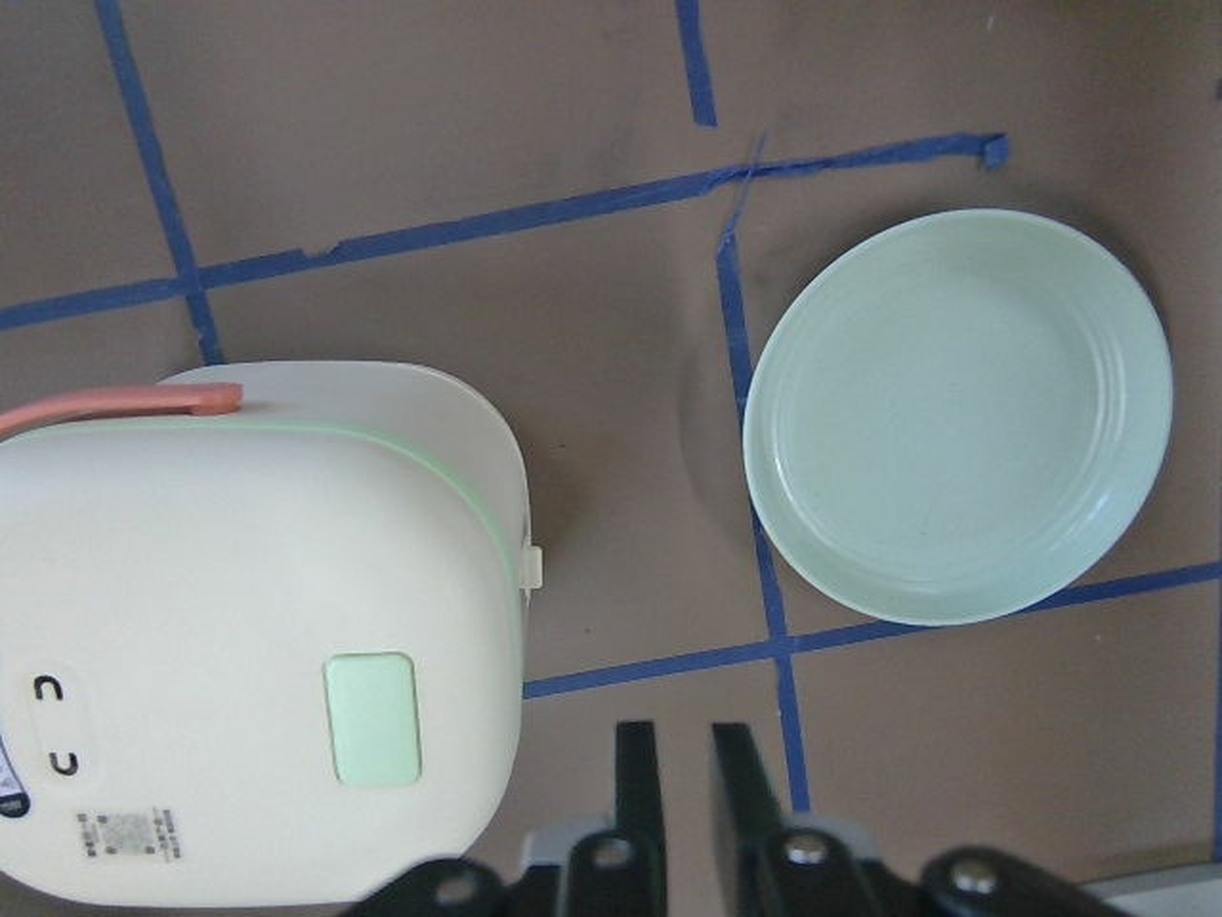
Operator: To get the pale green button to the orange handle, which way does it have to go in the frame: down or up?
Robot: Up.
Operator: In terms of width, is the pale green button smaller than 0.01 meters? Write 1 for yes and 0 for no.
Robot: 0
Operator: Keeping the camera still, which direction would the orange handle have to move to be centred left-to-right in the image? Answer left or right.
Robot: Right.
Operator: Tell me which way the pale green button should move sideways to be centred in the frame.
Robot: Right.
